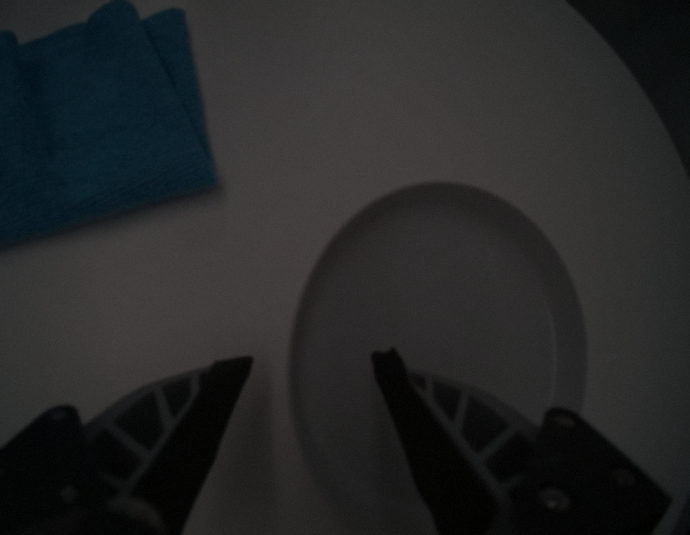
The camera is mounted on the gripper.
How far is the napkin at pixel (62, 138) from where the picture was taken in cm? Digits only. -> 11.8
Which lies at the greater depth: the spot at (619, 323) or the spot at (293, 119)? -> spot at (619, 323)
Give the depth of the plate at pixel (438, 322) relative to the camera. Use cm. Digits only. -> 17.8
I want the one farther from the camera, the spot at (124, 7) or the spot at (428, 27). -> spot at (428, 27)
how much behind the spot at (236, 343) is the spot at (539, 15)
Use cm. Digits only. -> 15.5
